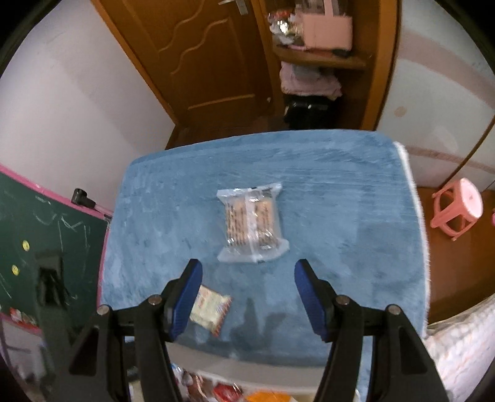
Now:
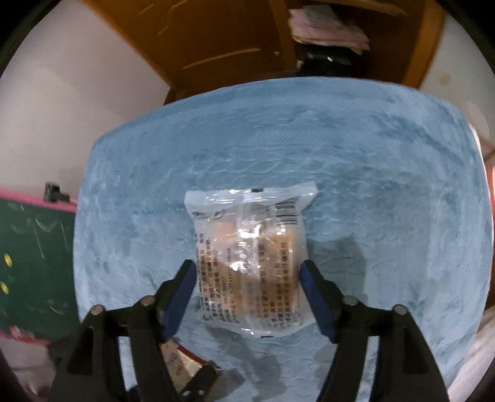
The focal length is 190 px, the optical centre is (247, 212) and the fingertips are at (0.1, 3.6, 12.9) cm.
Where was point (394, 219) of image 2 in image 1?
[326, 201]
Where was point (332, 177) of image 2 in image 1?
[290, 182]
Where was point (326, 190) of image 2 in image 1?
[287, 189]
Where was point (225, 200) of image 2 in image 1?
[240, 190]
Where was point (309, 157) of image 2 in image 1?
[280, 174]
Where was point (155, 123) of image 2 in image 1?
[190, 153]
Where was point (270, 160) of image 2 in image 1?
[260, 176]
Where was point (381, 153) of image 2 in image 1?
[318, 169]
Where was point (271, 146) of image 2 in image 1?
[261, 169]
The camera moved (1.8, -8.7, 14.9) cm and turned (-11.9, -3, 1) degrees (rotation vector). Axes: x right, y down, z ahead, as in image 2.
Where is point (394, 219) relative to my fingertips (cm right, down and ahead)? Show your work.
In image 1: (326, 201)
Lens distortion: too large to triangulate
Depth: about 12.3 cm
Right of the camera: about 12.3 cm
Down from the camera: about 0.6 cm
From the fingertips = (right, down, depth) - fingertips = (12.3, 0.6, 12.3) - (0.1, 3.6, 12.9) = (12.2, -3.0, -0.6) cm
Between the fingers? no
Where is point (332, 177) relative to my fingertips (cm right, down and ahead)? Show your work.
In image 1: (290, 182)
Lens distortion: small
With the camera's turn undone = (290, 182) rotated by (11.9, 3, -1) degrees = (303, 138)
Disparity in y = 138 - 177 = -39 px
Pixels from centre = 138 - 212 = -74 px
Depth = (focal length * move down - pixels from centre * move ahead) / disparity = (190 * (-8.7) - (-74) * 14.9) / (-39) = (-1653 - (-1102.6)) / (-39) = -550.4 / (-39) = 14.1 cm
Right of the camera: about 6.9 cm
Down from the camera: about -2.8 cm
From the fingertips = (right, down, depth) - fingertips = (6.9, -2.8, 14.1) - (0.1, 3.6, 12.9) = (6.8, -6.4, 1.2) cm
Between the fingers? no
